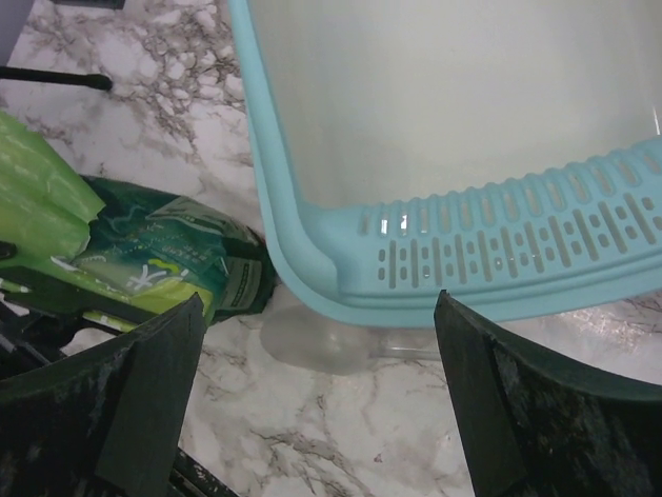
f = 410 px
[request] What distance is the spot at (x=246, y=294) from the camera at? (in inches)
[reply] The camera is 14.0 inches from the spot at (x=246, y=294).
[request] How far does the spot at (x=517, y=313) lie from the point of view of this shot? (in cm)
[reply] Approximately 25.0 centimeters.
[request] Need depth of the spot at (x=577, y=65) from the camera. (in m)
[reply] Depth: 0.339 meters.
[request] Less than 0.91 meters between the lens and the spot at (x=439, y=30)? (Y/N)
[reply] Y
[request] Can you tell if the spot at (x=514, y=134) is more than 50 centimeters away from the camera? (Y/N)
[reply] N
